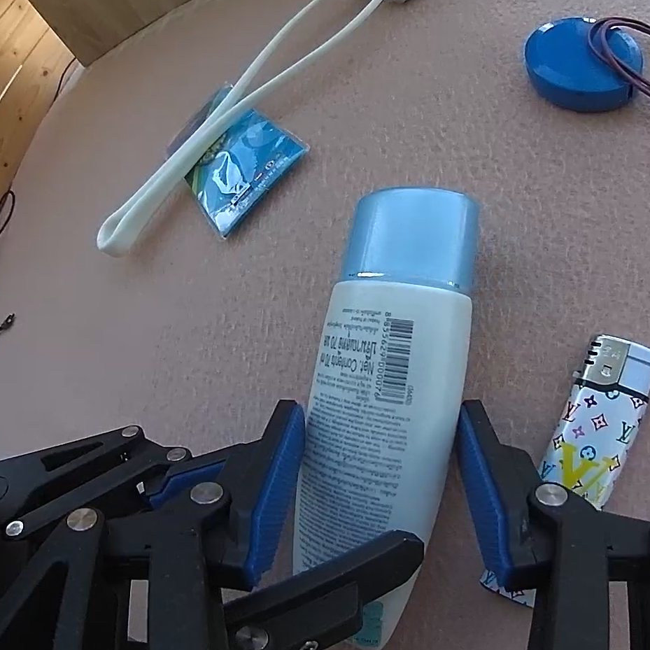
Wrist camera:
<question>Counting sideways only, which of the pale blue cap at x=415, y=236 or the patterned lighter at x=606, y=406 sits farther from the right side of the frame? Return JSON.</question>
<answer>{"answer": "the pale blue cap"}</answer>
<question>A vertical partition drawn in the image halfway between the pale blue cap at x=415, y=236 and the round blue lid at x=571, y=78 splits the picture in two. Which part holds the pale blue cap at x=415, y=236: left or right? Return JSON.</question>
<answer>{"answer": "left"}</answer>
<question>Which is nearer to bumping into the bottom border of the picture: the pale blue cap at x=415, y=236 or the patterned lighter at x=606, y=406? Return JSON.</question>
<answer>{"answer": "the patterned lighter"}</answer>
